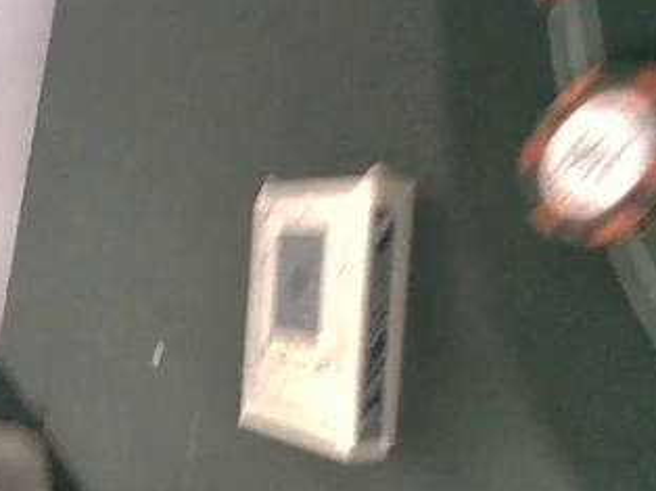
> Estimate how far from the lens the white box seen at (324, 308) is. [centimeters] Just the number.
28.0
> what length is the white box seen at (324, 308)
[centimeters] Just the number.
9.5
